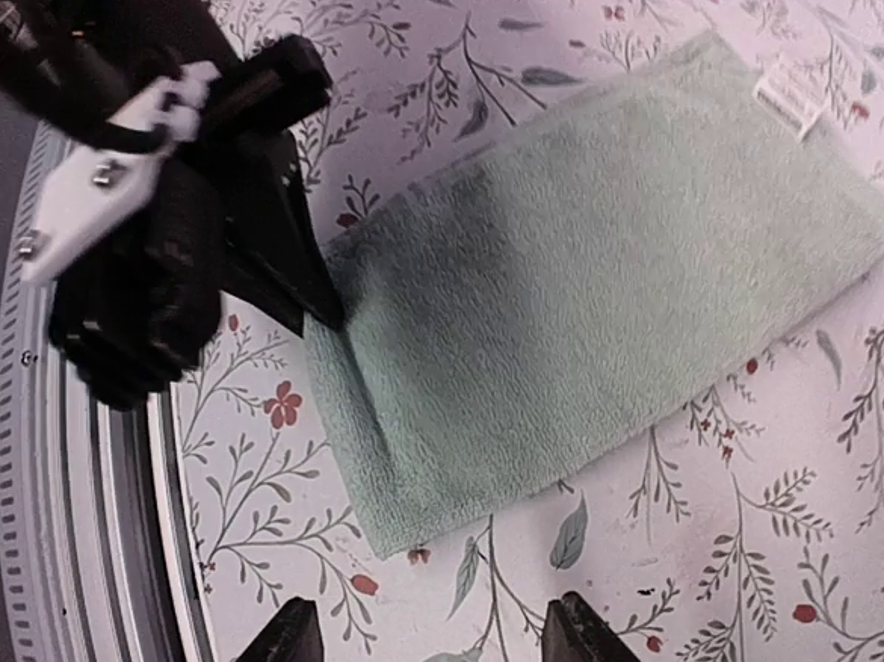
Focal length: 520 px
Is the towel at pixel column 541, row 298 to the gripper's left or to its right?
right
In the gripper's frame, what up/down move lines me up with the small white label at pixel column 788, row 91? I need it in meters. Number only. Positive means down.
-0.126
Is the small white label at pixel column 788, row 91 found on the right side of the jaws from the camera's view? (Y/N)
Y
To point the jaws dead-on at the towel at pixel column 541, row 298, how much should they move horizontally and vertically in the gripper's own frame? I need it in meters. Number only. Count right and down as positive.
(0.043, -0.026)
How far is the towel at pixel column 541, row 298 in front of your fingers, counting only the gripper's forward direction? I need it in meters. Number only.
0.118
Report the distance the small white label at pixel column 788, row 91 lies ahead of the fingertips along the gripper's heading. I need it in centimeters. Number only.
16.2
